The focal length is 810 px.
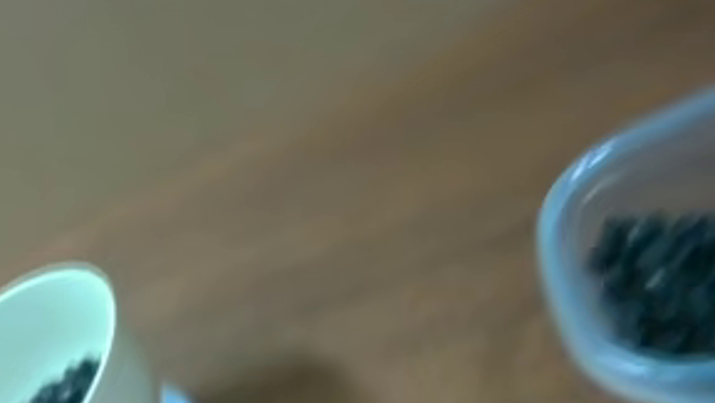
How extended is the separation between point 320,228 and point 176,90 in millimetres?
189

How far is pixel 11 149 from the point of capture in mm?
631

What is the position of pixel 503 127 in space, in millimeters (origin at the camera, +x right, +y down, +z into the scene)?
(81, -41, 477)

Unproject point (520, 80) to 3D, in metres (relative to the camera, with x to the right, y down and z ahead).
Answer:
(0.095, -0.071, 0.504)

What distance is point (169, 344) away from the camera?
483mm

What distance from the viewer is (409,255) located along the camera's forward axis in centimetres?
43.5

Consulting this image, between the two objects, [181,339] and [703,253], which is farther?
[181,339]

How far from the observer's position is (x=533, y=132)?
18.21 inches

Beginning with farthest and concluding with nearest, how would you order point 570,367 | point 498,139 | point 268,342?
point 498,139 > point 268,342 > point 570,367

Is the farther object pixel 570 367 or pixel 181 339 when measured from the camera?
pixel 181 339

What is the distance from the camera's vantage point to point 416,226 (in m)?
0.452

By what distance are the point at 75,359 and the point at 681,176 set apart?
0.993 feet

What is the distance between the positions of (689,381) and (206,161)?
0.470 metres

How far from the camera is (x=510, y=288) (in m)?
0.384

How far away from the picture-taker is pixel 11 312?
406mm

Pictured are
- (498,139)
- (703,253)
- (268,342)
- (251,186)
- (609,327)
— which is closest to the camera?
(609,327)

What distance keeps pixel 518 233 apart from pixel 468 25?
0.221 m

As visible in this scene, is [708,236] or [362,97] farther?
[362,97]

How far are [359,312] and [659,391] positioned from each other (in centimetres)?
20.7

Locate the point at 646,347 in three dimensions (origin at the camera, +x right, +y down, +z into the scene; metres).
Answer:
(0.090, 0.047, 0.266)

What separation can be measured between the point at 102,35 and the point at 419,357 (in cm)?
35.0

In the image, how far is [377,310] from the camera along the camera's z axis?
416 mm

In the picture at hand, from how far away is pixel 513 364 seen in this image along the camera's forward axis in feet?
1.150
